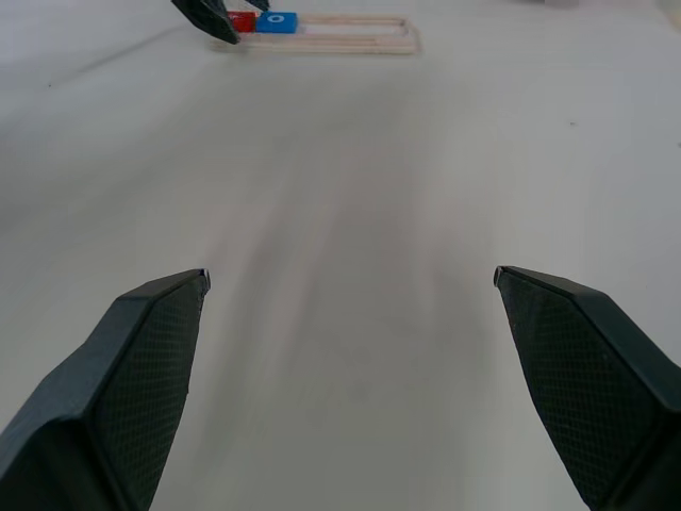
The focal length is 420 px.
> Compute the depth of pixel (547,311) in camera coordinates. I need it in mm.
80 mm
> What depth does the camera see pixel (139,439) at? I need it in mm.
65 mm
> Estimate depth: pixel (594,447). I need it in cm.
6.6 cm
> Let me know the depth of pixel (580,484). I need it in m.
0.070 m
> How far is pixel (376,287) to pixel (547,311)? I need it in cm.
10.3 cm
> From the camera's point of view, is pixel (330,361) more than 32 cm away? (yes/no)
No
